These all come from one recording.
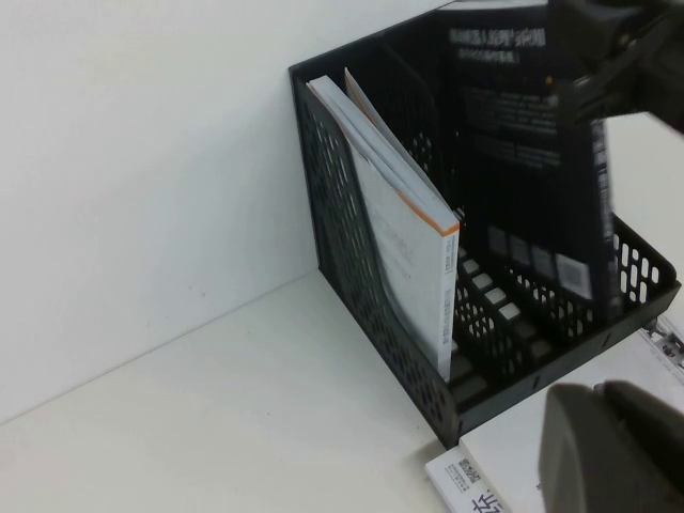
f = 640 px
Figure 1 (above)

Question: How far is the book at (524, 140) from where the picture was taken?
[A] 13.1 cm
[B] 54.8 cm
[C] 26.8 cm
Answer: B

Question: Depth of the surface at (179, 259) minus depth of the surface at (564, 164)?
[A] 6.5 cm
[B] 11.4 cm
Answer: B

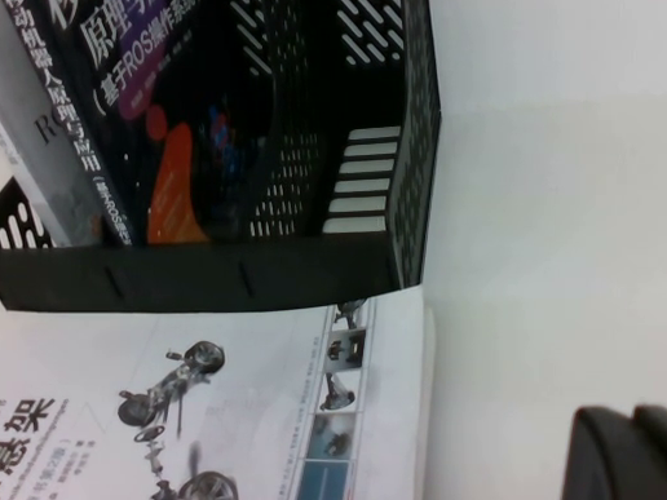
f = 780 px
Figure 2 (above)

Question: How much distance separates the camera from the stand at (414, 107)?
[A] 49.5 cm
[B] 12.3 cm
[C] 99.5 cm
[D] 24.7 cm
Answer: A

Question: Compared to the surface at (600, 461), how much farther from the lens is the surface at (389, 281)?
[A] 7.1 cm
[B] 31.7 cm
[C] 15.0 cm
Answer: B

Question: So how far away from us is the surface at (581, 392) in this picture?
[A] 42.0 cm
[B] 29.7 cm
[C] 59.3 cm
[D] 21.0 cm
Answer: A

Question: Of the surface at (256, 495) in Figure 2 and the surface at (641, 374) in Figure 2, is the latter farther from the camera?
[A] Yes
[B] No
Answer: A

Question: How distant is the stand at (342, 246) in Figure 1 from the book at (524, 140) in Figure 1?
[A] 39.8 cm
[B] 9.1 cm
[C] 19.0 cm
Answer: C

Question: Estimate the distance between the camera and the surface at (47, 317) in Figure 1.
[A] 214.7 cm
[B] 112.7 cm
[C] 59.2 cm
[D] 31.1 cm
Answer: C

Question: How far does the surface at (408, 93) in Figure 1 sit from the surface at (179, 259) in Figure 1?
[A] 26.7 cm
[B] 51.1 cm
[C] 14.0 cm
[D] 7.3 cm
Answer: A

